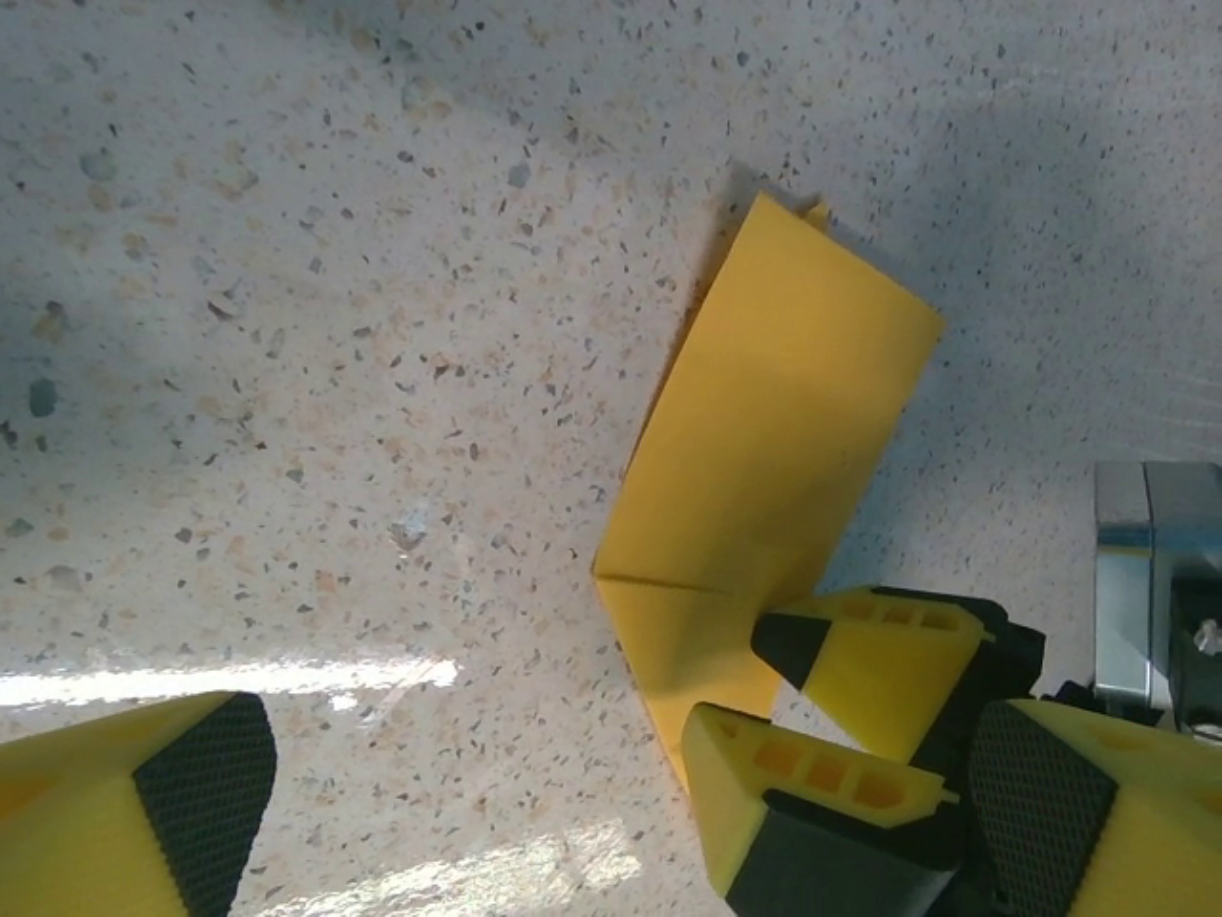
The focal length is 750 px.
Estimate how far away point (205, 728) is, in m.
0.080
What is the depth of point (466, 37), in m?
0.127
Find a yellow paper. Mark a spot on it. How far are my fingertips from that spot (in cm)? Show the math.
Where the fingertips would meet: pixel (621, 730), depth: about 9.3 cm
Yellow paper: pixel (804, 354), depth: about 20.5 cm
Ahead = object depth - fingertip depth = 20.5 - 9.3 = 11.2 cm
Right of the fingertips: about 5.2 cm
Down from the fingertips: about -6.3 cm
Distance = sqrt(ahead^2 + right^2 + down^2) = sqrt(11.2^2 + 5.2^2 + (-6.3)^2) = 13.9 cm
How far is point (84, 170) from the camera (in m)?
0.101
